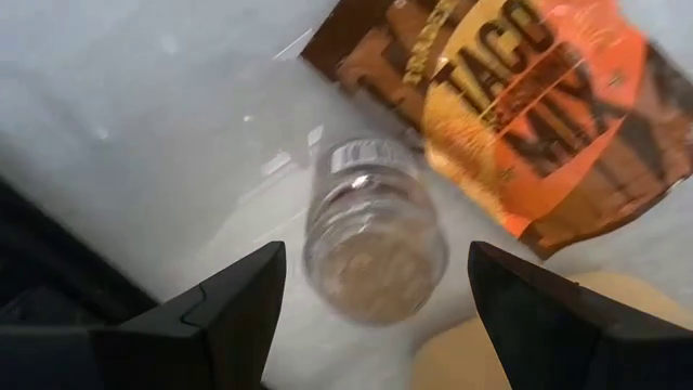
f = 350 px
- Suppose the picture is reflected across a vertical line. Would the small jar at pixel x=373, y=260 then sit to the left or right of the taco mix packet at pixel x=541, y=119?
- Right
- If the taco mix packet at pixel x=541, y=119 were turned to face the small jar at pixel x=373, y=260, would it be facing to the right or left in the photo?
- Left
